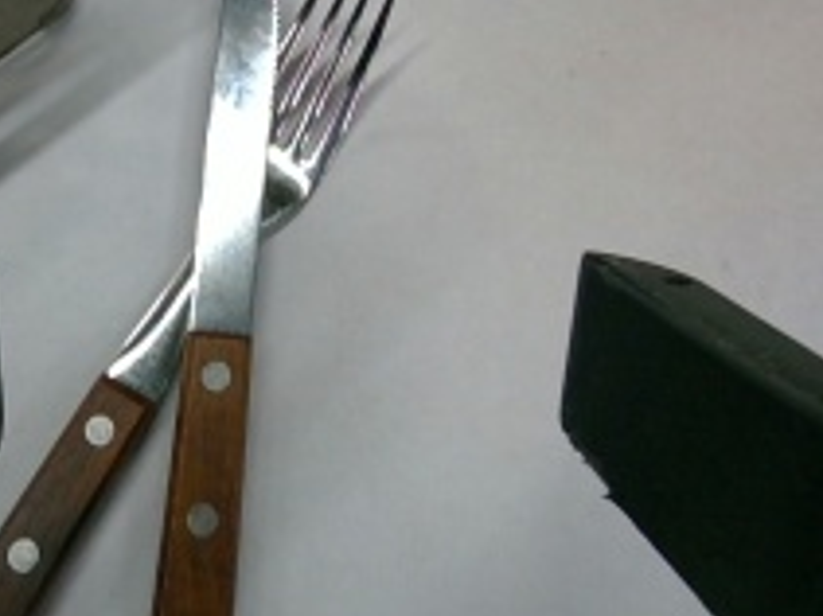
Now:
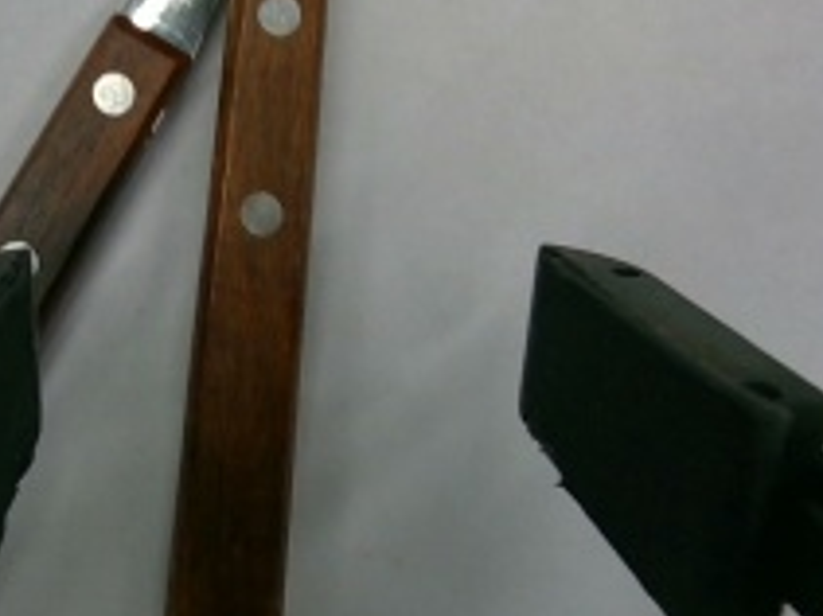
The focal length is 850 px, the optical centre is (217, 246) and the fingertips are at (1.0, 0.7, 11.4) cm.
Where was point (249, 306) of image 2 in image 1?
[193, 591]
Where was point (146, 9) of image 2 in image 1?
[124, 370]
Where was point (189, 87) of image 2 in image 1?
[154, 425]
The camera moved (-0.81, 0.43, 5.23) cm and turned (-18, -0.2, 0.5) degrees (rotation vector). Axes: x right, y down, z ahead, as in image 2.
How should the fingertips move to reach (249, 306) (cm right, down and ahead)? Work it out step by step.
In image 1: (193, 591)
Lens distortion: small
Corrected for the turn = (193, 591) rotated by (18, 0.2, -0.5) degrees = (199, 307)
Disparity in x = 199 − 249 = -50 px
Pixels from centre = 199 − 217 = -18 px
Depth = (focal length × move right − pixels from centre × move ahead) / disparity = (850 × (-0.81) − (-18) × 5.23) / (-50) = (-688.5 − (-94.14)) / (-50) = -594.36 / (-50) = 11.9 cm
Right of the camera = (x − centre x) × depth / focal length = (249 − 217) × 11.9 / 850 = 0.4 cm
Down from the camera = (y − centre y) × depth / focal length = (306 − 246) × 11.9 / 850 = 0.8 cm
From the fingertips = (right, down, depth) − fingertips = (0.4, 0.8, 11.9) − (1.0, 0.7, 11.4) = (-0.6, 0.1, 0.5) cm
Between the fingers? yes
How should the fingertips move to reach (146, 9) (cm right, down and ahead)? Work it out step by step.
In image 1: (124, 370)
Lens distortion: small
Corrected for the turn = (124, 370) rotated by (18, 0.2, -0.5) degrees = (127, 102)
Disparity in y = 102 − 9 = 93 px
Pixels from centre = 102 − 246 = -144 px
Depth = (focal length × move down − pixels from centre × move ahead) / disparity = (850 × 0.43 − (-144) × 5.23) / 93 = (365.5 − (-753.12)) / 93 = 1118.62 / 93 = 12.0 cm
Right of the camera = (x − centre x) × depth / focal length = (146 − 217) × 12.0 / 850 = -1.0 cm
Down from the camera = (y − centre y) × depth / focal length = (9 − 246) × 12.0 / 850 = -3.3 cm
From the fingertips = (right, down, depth) − fingertips = (-1.0, -3.3, 12.0) − (1.0, 0.7, 11.4) = (-2.0, -4.0, 0.6) cm
Between the fingers? no
